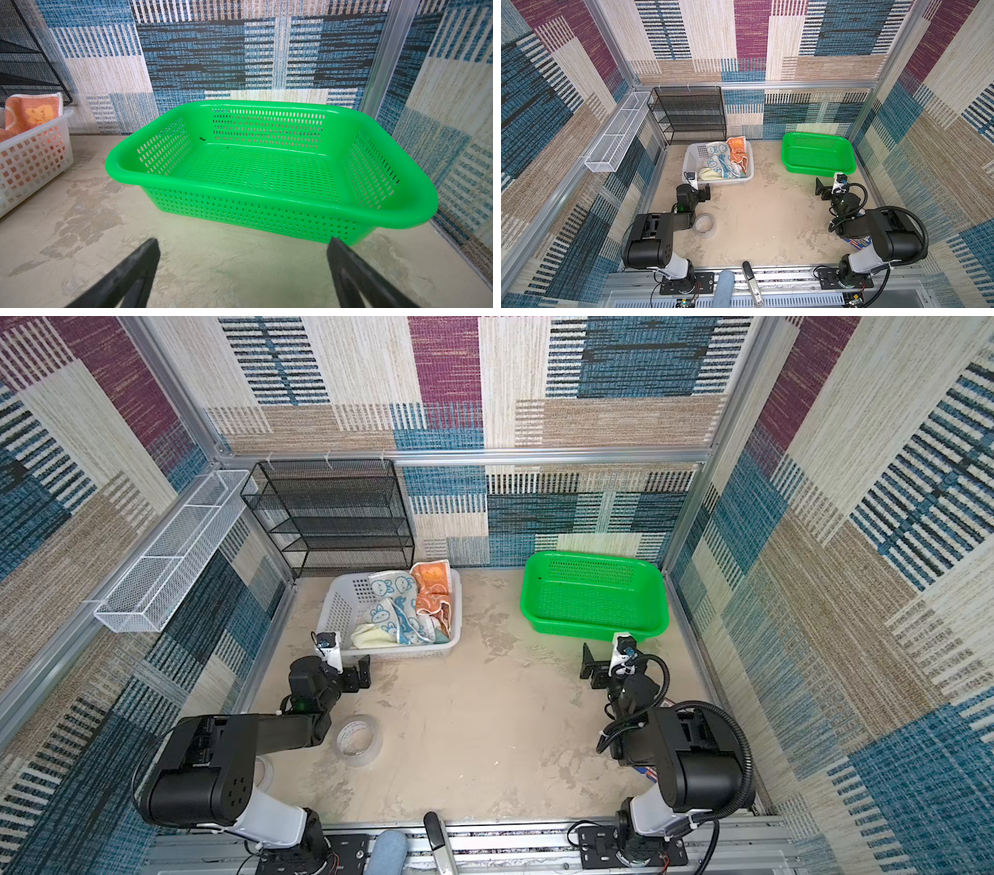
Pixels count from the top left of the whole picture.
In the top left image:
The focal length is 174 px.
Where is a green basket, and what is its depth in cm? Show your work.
Position in the image: (266, 213)
Opposite edges: (130, 136), (437, 195)
Apparent span = sqrt((437 - 130)^2 + (195 - 136)^2) = 313 px
Real span ≈ 36.6 cm
Depth = focal length * real span / apparent span = 174 * 36.6 / 313 = 20.3 cm
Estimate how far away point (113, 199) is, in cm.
29.5
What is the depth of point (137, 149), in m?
0.257
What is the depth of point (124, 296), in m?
0.071
